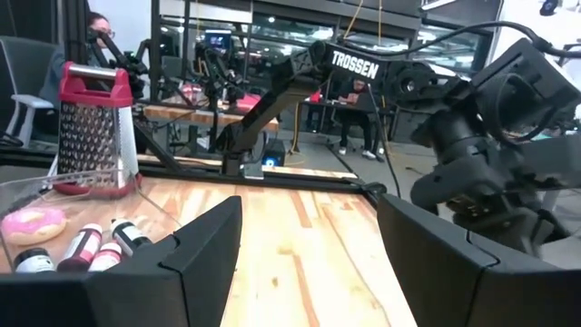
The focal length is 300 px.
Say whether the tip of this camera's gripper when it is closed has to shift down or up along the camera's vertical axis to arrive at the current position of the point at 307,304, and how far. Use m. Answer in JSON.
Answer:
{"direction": "down", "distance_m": 0.178}

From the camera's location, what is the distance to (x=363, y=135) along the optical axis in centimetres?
465.5

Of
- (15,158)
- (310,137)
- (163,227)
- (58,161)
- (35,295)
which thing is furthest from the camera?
(310,137)

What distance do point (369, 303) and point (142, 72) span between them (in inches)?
79.42

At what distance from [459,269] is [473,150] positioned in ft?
0.84

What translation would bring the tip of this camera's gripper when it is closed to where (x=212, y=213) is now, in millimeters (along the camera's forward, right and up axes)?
(-20, -34, 3)

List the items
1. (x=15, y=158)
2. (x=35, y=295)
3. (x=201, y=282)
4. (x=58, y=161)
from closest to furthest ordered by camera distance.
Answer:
(x=35, y=295)
(x=201, y=282)
(x=58, y=161)
(x=15, y=158)

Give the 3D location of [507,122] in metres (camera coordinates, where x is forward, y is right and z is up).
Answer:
(0.273, 0.204, 0.037)

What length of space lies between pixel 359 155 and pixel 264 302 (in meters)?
4.30

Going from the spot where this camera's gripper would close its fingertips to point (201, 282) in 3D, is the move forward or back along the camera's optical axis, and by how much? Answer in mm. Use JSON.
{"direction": "back", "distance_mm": 40}

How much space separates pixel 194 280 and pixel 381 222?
0.07 m

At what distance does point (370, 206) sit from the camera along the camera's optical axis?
75.4cm

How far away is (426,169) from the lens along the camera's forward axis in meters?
4.24

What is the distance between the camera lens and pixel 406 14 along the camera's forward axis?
454.8cm

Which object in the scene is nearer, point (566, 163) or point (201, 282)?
point (201, 282)

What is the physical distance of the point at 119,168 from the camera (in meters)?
0.59

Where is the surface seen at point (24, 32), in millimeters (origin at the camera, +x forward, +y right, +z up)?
(2912, -2636, 1286)

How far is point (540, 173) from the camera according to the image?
244 millimetres

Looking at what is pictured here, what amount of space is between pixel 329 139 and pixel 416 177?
154.4 centimetres

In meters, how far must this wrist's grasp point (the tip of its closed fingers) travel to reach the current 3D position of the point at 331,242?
0.48

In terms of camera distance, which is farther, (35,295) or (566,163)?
(566,163)

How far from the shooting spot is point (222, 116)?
169.2 cm

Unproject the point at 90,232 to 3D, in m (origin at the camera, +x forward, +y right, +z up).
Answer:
(0.426, -0.290, -0.104)

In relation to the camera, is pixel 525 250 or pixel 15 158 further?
pixel 15 158

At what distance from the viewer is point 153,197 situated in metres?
0.64

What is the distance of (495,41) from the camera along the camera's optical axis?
4.70 meters

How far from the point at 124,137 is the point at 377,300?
55.3cm
